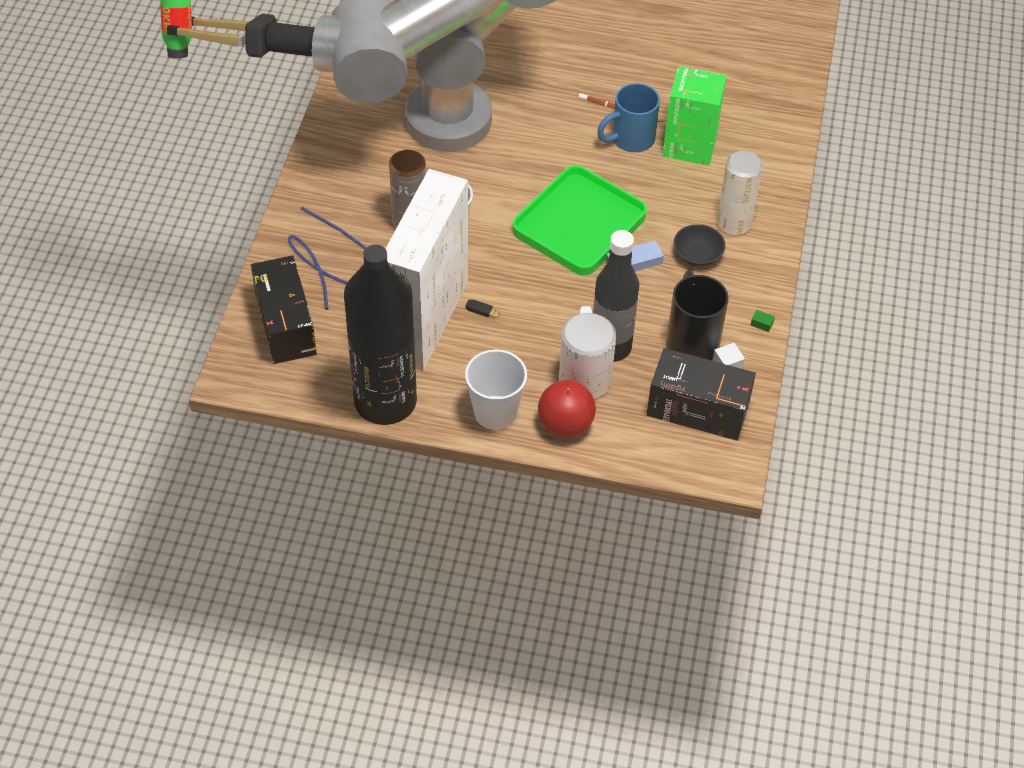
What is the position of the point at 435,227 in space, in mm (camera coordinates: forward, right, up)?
(2312, -102, 209)

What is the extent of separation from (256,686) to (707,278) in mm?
1096

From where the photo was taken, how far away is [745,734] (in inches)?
113.88

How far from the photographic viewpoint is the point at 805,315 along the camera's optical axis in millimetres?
3428

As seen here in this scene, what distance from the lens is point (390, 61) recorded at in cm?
240.1

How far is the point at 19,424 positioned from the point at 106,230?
0.493 metres

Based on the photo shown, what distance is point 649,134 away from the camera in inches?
105.48

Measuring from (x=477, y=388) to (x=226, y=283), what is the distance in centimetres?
120.5

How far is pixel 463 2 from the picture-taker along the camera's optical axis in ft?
7.984

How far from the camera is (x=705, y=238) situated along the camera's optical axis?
2586mm

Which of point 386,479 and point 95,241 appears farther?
point 95,241

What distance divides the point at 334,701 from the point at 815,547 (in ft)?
2.955

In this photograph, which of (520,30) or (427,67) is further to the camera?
(520,30)

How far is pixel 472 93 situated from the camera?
2.666 m

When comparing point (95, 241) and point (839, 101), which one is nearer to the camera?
point (95, 241)

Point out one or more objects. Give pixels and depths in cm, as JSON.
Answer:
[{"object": "mug", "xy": [697, 315], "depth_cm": 248.0}]

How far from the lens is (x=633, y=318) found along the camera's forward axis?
2.399 m

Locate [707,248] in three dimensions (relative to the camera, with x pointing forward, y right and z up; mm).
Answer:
(2581, 292, 202)
